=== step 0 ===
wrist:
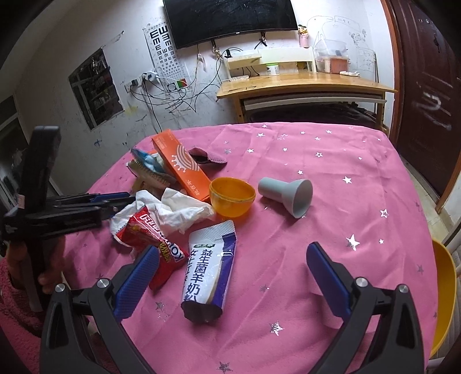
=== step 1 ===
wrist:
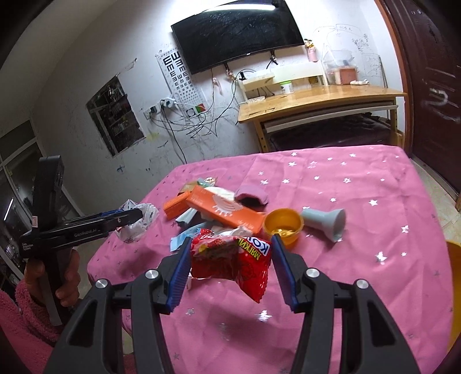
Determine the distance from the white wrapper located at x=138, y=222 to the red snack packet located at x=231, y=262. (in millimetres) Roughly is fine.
152
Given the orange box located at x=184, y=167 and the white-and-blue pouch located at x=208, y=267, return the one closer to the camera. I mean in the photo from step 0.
white-and-blue pouch
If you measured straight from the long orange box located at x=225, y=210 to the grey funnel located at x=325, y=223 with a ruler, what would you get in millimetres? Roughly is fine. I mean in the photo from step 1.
109
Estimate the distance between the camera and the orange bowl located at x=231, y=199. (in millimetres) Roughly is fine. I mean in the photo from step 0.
146
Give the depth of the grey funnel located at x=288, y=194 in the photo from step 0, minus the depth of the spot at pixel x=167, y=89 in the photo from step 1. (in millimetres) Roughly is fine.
-1151
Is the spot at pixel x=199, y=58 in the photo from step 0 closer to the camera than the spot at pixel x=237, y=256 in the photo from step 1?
no
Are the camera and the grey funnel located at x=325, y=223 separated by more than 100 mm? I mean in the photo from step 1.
yes
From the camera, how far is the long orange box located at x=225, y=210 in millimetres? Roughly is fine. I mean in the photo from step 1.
198
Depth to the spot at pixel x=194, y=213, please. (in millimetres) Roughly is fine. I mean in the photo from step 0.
149
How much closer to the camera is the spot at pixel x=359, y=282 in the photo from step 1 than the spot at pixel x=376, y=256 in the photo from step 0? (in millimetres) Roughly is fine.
36
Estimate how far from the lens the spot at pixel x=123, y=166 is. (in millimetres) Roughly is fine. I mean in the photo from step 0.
344
